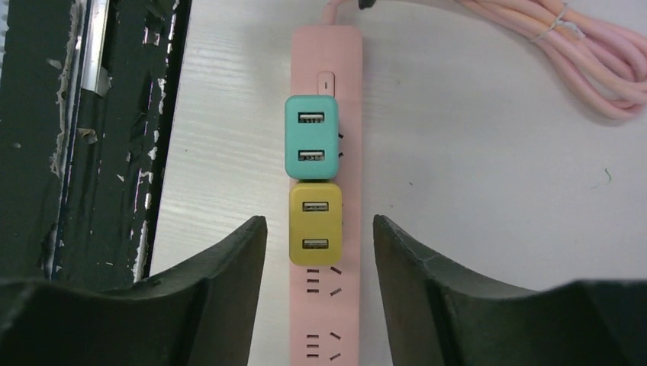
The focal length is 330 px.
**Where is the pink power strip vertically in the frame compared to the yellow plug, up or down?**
Up

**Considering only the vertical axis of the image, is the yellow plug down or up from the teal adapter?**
Down

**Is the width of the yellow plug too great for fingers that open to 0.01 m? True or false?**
True

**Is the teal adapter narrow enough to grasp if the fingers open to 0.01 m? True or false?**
False

